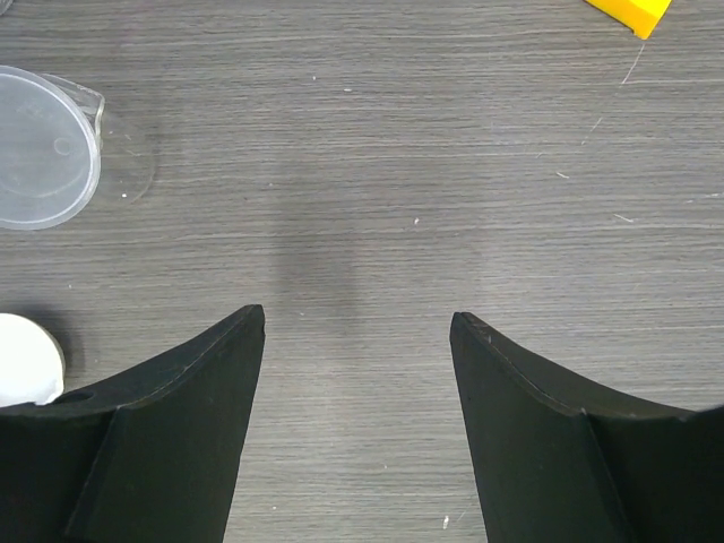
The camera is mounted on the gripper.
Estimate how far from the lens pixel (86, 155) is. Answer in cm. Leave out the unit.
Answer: 18.3
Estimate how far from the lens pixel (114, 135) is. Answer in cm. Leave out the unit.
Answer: 27.1
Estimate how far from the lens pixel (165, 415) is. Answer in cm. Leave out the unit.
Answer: 7.7
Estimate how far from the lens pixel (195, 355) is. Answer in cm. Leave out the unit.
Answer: 10.0
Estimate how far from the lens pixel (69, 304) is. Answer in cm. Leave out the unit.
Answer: 27.5
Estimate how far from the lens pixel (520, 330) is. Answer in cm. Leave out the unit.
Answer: 27.9
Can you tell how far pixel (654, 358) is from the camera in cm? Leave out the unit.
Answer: 28.1
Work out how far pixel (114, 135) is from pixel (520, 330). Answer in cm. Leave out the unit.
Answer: 28.1
